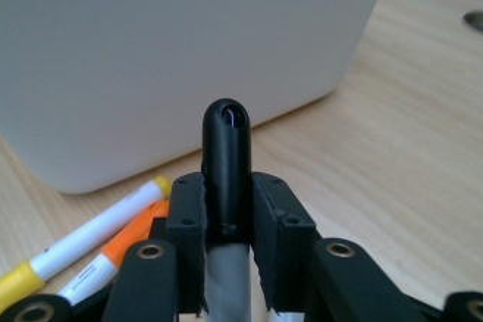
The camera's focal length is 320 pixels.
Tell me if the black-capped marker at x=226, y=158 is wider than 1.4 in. no
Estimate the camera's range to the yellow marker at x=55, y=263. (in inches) 7 in
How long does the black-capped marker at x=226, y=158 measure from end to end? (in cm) 5 cm
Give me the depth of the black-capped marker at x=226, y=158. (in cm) 10 cm
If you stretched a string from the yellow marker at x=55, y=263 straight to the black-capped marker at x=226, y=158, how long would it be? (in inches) 5 in
